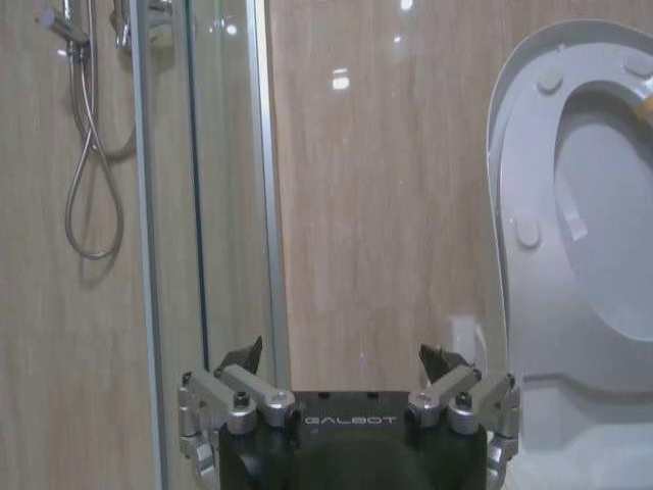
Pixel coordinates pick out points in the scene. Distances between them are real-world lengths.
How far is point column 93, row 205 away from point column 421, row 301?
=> 0.806 meters.
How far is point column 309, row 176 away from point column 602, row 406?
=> 0.620 meters.
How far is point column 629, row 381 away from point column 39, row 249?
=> 1.207 meters.
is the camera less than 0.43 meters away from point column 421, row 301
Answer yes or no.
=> No.
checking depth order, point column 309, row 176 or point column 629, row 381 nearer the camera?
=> Point column 629, row 381.
